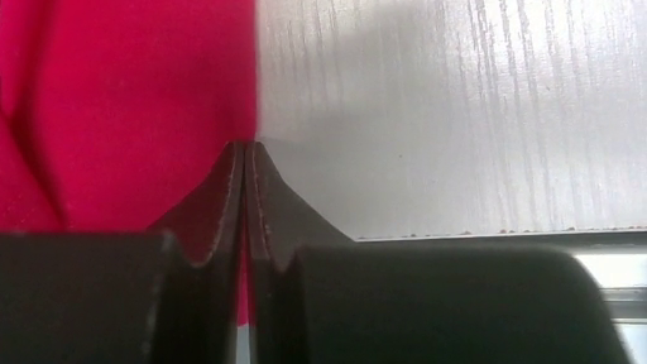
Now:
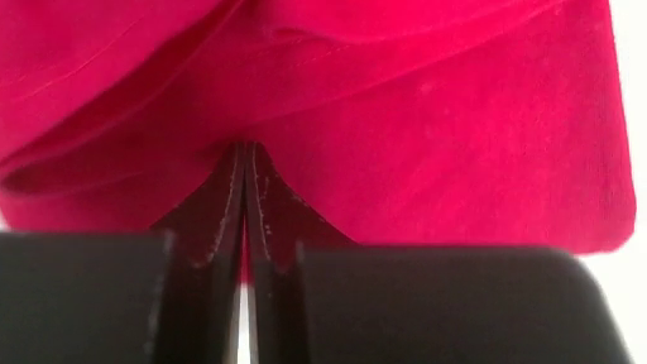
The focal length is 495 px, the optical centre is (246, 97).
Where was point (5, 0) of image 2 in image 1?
out of view
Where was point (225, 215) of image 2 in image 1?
on the gripper
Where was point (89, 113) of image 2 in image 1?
out of view
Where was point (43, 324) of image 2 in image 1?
on the gripper
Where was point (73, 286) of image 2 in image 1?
on the gripper
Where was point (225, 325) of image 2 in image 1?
on the gripper
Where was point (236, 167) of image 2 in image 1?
on the gripper
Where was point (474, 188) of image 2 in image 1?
out of view
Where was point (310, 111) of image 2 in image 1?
out of view
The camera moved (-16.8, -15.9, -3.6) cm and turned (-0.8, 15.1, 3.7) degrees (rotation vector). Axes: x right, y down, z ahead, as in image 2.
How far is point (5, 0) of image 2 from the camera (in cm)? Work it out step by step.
Match in image 1: out of view, so can't triangulate
Depth: about 15.0 cm
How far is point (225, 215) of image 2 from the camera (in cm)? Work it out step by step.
Match in image 1: it moves with the camera, so can't triangulate
Depth: about 8.9 cm
